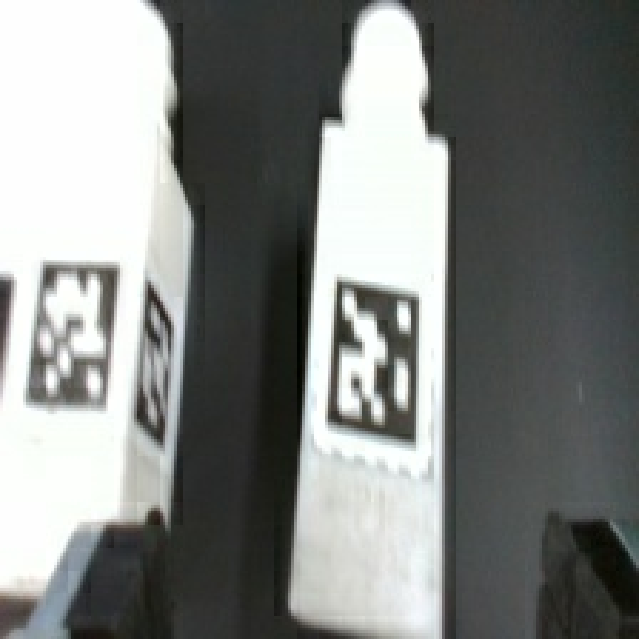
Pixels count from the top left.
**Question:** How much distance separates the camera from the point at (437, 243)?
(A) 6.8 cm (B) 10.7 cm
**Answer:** (B) 10.7 cm

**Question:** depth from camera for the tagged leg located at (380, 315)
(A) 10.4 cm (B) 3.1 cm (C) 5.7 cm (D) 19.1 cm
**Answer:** (A) 10.4 cm

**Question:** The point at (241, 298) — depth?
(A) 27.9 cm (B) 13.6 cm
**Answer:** (B) 13.6 cm

